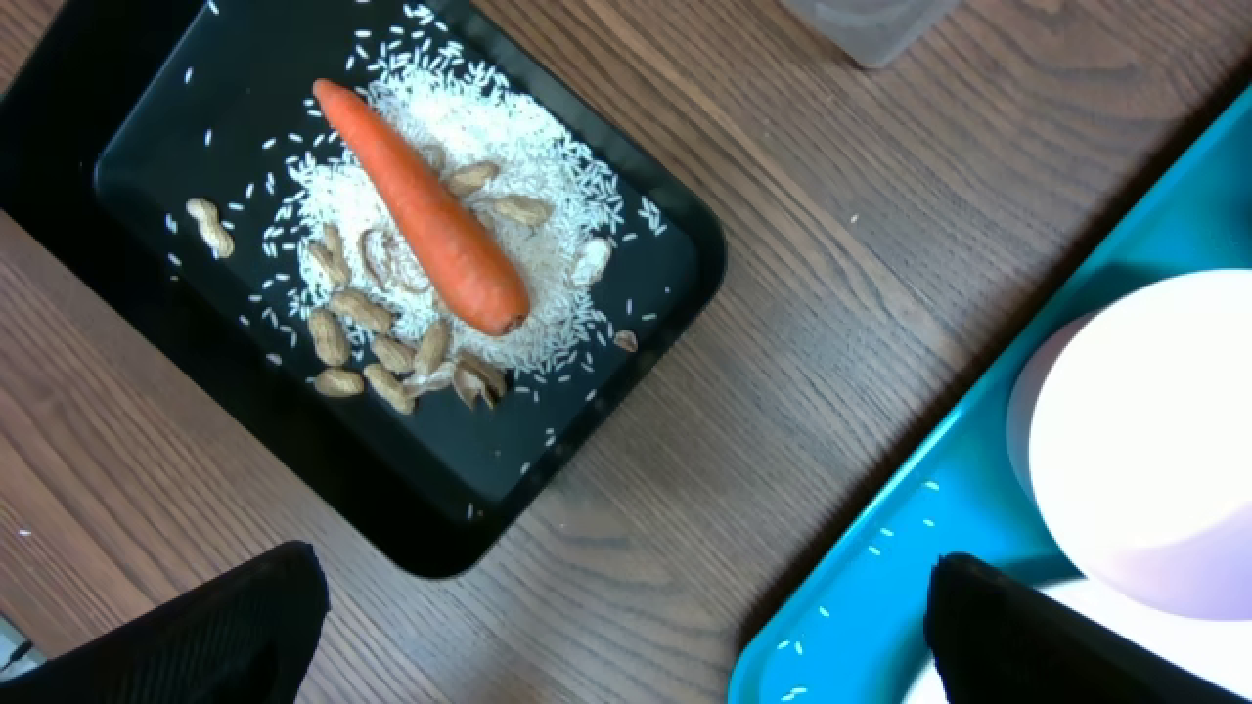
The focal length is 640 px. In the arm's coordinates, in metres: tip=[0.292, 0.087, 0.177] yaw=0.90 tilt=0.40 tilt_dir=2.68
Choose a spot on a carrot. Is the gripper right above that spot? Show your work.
Carrot: at (476, 280)
Spot straight below the gripper: (663, 404)
Error right in the image ≈ -0.070 m
Error up in the image ≈ 0.052 m
Image right, in the arm's axes = (cos(yaw), sin(yaw)) = (cos(0.90), sin(0.90)) = (0.622, 0.783)
Image up, in the arm's axes = (-sin(yaw), cos(yaw)) = (-0.783, 0.622)
Move = error right · image right + error up · image up = -0.070 · (0.622, 0.783) + 0.052 · (-0.783, 0.622) = (-0.084, -0.022) m
New position = tip + move = (0.292, 0.087) + (-0.084, -0.022) = (0.208, 0.065) m
Distance to move = √((-0.084)² + (-0.022)²) = 0.087 m
Lined up (within 0.02 m)? 0.087 ≥ 0.02, so no
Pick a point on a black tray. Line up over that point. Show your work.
Black tray: at (106, 159)
Spot straight below the gripper: (663, 404)
Error right in the image ≈ -0.264 m
Error up in the image ≈ 0.110 m
Image right, in the arm's axes = (cos(yaw), sin(yaw)) = (cos(0.90), sin(0.90)) = (0.622, 0.783)
Image up, in the arm's axes = (-sin(yaw), cos(yaw)) = (-0.783, 0.622)
Move = error right · image right + error up · image up = -0.264 · (0.622, 0.783) + 0.110 · (-0.783, 0.622) = (-0.250, -0.138) m
New position = tip + move = (0.292, 0.087) + (-0.250, -0.138) = (0.042, -0.051) m
Distance to move = √((-0.250)² + (-0.138)²) = 0.286 m
Lined up to begin with (within 0.02 m)? 0.286 ≥ 0.02, so no
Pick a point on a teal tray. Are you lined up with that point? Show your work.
Teal tray: at (836, 652)
Spot straight below the gripper: (663, 404)
Error right in the image ≈ 0.078 m
Error up in the image ≈ -0.107 m
Image right, in the arm's axes = (cos(yaw), sin(yaw)) = (cos(0.90), sin(0.90)) = (0.622, 0.783)
Image up, in the arm's axes = (-sin(yaw), cos(yaw)) = (-0.783, 0.622)
Move = error right · image right + error up · image up = 0.078 · (0.622, 0.783) + (-0.107) · (-0.783, 0.622) = (0.132, -0.005) m
New position = tip + move = (0.292, 0.087) + (0.132, -0.005) = (0.424, 0.082) m
Distance to move = √(0.132² + (-0.005)²) = 0.132 m
Lined up (within 0.02 m)? 0.132 ≥ 0.02, so no
